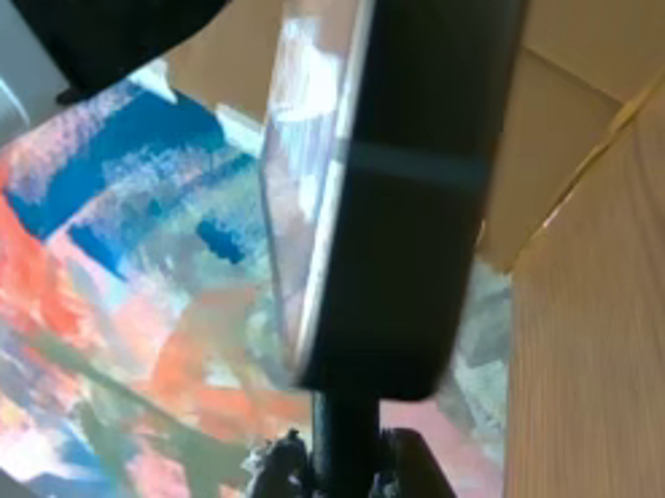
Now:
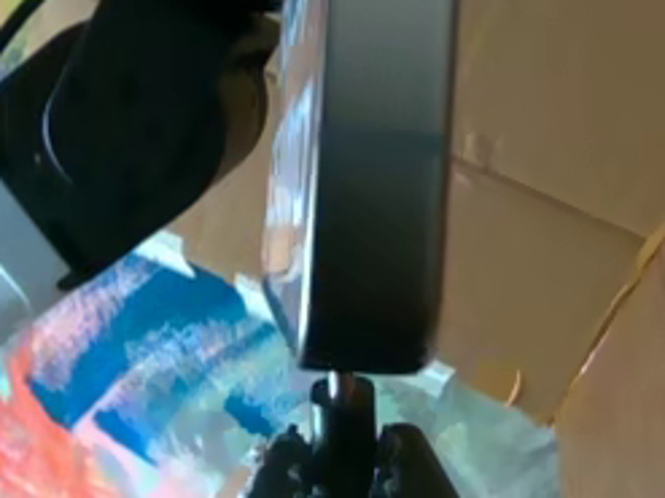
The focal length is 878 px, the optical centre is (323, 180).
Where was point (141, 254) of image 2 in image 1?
[131, 76]
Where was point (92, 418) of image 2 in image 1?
[66, 232]
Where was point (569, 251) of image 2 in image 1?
[548, 110]
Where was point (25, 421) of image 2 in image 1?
[0, 230]
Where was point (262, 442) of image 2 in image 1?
[231, 268]
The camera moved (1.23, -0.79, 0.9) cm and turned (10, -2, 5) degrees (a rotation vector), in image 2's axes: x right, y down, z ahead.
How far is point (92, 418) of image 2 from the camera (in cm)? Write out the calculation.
Match in image 1: (66, 232)
Lens distortion: small
With the camera's turn undone = (66, 232) rotated by (-10, 2, -5) degrees = (105, 409)
Parallax in x = 105 - 92 = 13 px
Pixels from centre = 105 - 323 = -218 px
Depth = (focal length × move right - pixels from centre × move ahead) / parallax = (878 × 1.23 - (-218) × 0.9) / 13 = (1079.94 - (-196.2)) / 13 = 1276.14 / 13 = 98.2 cm
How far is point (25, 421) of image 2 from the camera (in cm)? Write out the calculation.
Match in image 1: (0, 230)
Lens distortion: small
With the camera's turn undone = (0, 230) rotated by (-10, 2, -5) degrees = (38, 413)
Parallax in x = 38 - 25 = 13 px
Pixels from centre = 38 - 323 = -285 px
Depth = (focal length × move right - pixels from centre × move ahead) / parallax = (878 × 1.23 - (-285) × 0.9) / 13 = (1079.94 - (-256.5)) / 13 = 1336.44 / 13 = 102.8 cm
